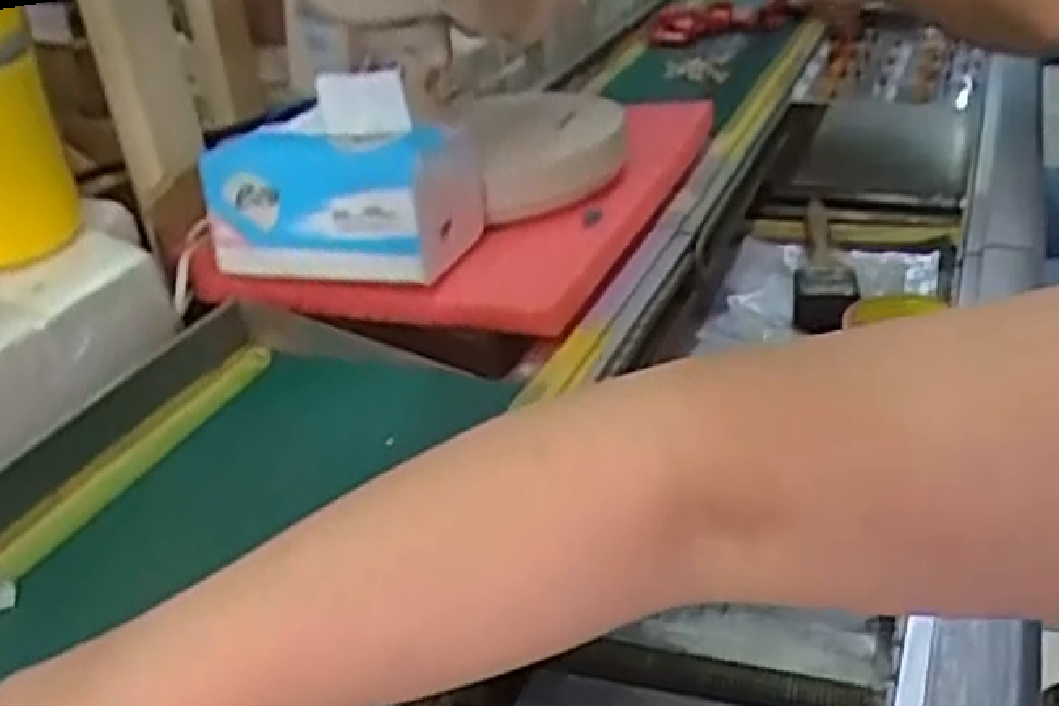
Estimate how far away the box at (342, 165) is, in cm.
65.9
